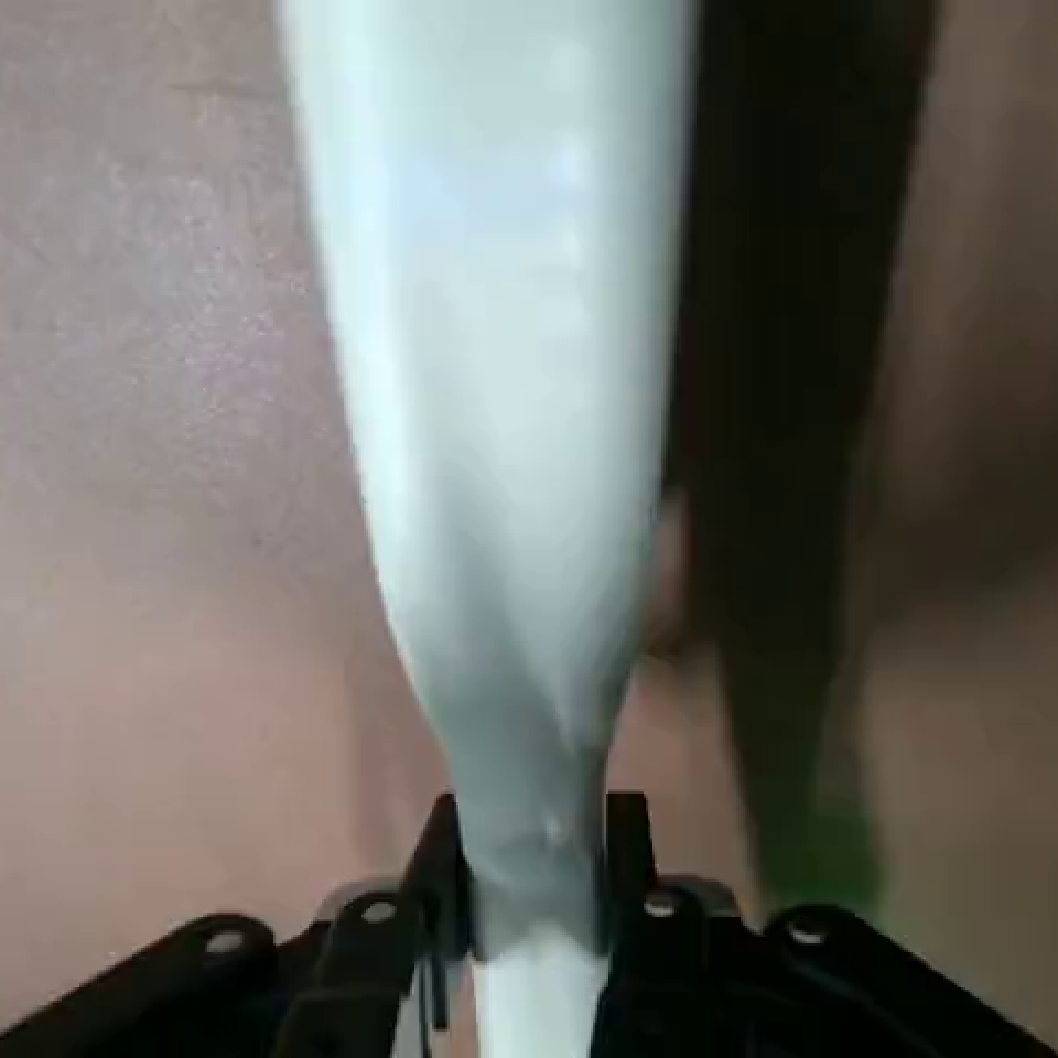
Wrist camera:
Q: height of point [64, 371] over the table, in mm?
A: Its height is 0 mm.
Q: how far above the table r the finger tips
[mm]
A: I'd estimate 41 mm.
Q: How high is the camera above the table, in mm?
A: The camera is at 145 mm.
